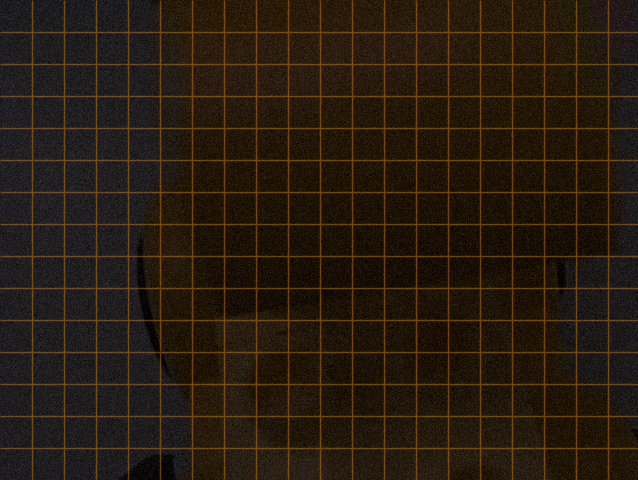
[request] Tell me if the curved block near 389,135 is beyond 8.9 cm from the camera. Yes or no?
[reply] no
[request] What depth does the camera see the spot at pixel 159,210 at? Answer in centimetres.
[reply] Depth: 10.3 cm.
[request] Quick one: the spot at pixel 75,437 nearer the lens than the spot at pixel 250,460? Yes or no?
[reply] no
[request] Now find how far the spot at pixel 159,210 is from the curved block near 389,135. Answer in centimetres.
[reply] Just about 5.7 cm.
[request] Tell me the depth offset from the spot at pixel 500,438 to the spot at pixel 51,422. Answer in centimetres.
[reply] By about 6.3 cm.
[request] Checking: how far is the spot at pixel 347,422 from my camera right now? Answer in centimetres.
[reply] About 7.2 cm.
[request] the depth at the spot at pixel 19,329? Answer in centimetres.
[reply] The depth is 14.9 cm.
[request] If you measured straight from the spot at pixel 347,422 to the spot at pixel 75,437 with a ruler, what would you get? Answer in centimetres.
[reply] About 7.3 cm apart.
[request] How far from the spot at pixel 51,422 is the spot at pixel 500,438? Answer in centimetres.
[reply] That's roughly 9.0 cm.
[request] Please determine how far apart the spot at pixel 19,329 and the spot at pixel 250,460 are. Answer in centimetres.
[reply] 9.3 cm or so.
